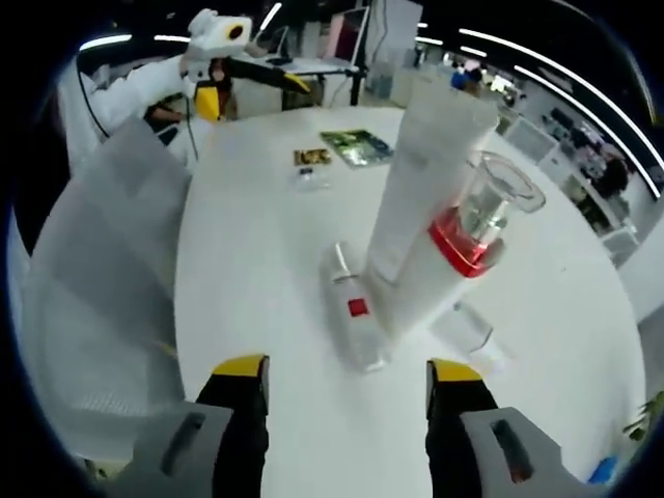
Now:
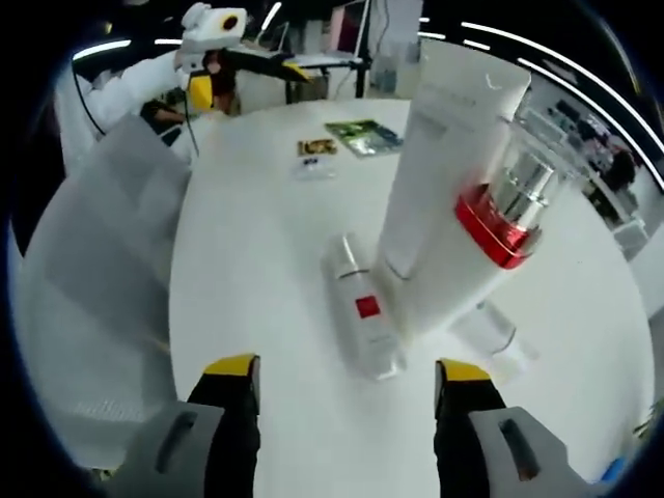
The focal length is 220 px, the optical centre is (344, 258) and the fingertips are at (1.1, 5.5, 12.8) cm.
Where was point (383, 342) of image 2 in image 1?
[371, 338]
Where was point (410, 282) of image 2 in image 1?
[397, 287]
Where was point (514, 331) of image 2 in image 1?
[490, 331]
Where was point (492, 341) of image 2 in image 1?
[470, 340]
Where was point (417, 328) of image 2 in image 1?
[402, 327]
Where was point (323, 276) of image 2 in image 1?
[319, 280]
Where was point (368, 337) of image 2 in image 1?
[359, 335]
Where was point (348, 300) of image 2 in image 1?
[341, 301]
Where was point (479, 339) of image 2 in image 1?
[459, 338]
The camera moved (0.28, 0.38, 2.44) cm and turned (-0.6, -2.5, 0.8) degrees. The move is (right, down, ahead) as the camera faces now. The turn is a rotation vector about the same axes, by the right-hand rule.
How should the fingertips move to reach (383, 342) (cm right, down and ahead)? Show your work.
Match in image 1: (371, 338)
Lens distortion: small
With the camera's turn undone = (371, 338) rotated by (0.6, 2.5, -0.8) degrees = (382, 335)
Parallax in y = 335 - 342 = -7 px, too small to triangulate
Depth ~ 14.1 cm
Right of the camera ~ 2.6 cm
Down from the camera ~ 5.7 cm
Offset = (right, down, depth) - fingertips = (2.6, 5.7, 14.1) - (1.1, 5.5, 12.8) = (1.5, 0.2, 1.3) cm
Between the fingers? maybe
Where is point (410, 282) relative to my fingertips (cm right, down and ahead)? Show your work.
Match in image 1: (397, 287)
Lens distortion: small
With the camera's turn undone = (397, 287) rotated by (0.6, 2.5, -0.8) degrees = (408, 284)
Parallax in x = 408 - 410 = -2 px, too small to triangulate
Depth ~ 14.4 cm
Right of the camera = (x - centre x) * depth / focal length = (410 - 344) * 14.4 / 220 = 4.3 cm
Down from the camera = (y - centre y) * depth / focal length = (282 - 258) * 14.4 / 220 = 1.6 cm
Offset = (right, down, depth) - fingertips = (4.3, 1.6, 14.4) - (1.1, 5.5, 12.8) = (3.2, -3.9, 1.6) cm
Between the fingers? no
